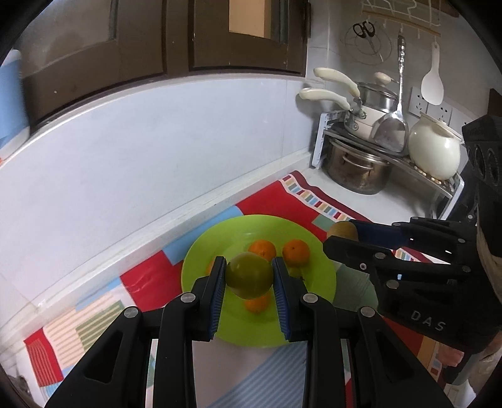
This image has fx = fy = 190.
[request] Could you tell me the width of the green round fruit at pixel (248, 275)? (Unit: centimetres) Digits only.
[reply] 2.6
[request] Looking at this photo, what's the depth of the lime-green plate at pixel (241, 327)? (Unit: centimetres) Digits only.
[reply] 19.6
